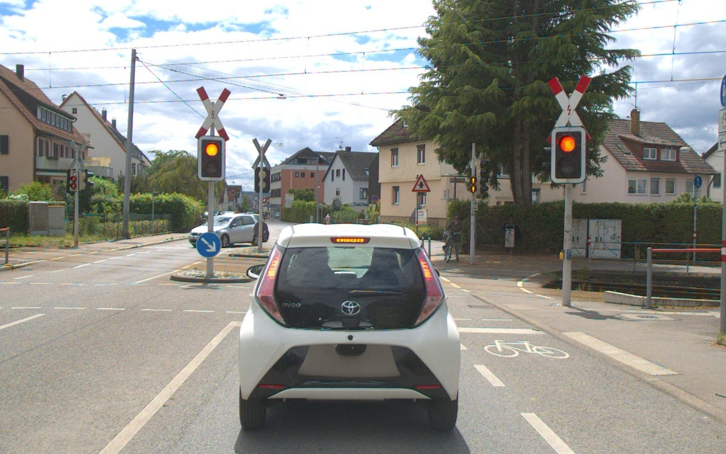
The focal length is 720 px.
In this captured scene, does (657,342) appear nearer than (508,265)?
Yes

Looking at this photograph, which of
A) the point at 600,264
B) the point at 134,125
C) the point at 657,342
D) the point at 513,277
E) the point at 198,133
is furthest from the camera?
the point at 134,125

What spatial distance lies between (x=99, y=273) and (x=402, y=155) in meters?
37.9

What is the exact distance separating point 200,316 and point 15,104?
160 ft

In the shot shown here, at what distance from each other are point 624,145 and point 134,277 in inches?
2017

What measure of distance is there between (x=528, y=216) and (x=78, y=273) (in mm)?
16635

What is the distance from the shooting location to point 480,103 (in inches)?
1011

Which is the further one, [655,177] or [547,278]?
[655,177]

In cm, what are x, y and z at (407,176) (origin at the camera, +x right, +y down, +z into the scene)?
(334, -364, 5479)

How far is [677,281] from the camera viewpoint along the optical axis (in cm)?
2250

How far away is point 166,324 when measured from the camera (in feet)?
33.6

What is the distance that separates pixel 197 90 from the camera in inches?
656

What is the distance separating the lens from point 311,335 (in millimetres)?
5008

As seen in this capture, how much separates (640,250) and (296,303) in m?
23.7

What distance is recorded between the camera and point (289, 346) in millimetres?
4966

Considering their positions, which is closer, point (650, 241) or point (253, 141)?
point (650, 241)

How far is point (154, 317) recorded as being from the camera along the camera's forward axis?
431 inches

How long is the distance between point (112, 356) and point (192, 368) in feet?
3.53

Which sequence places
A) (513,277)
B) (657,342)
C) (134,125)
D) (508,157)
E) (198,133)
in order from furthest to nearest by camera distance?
(134,125) > (508,157) > (513,277) > (198,133) > (657,342)

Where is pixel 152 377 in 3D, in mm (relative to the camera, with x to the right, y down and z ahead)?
(-2020, 1371, 6929)

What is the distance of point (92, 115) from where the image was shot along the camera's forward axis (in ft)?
259

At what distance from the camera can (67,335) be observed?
9.30 metres

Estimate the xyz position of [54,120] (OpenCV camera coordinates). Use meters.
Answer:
(-26.29, -8.62, 61.03)
